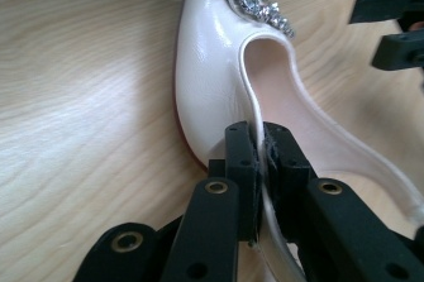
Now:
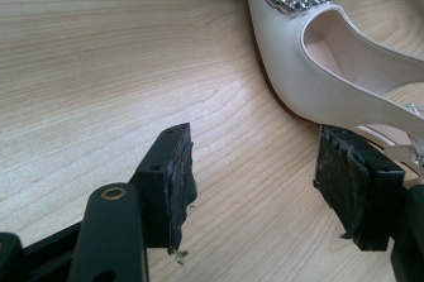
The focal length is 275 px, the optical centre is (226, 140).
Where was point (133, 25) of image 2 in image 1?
out of view
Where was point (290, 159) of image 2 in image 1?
hidden
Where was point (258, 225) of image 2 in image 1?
out of view
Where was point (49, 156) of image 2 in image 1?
out of view
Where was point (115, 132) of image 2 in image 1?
out of view
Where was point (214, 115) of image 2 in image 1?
[21, 210]
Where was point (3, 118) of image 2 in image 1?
out of view
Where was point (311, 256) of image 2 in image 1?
out of view
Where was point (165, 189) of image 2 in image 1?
on the gripper
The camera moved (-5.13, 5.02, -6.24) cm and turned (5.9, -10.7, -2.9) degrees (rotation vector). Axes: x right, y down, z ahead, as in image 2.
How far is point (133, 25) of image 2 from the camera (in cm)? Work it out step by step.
Match in image 1: out of view, so can't triangulate
Depth ≈ 17.1 cm
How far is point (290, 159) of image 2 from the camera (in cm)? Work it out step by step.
Match in image 1: hidden, so can't triangulate
Depth ≈ 19.0 cm
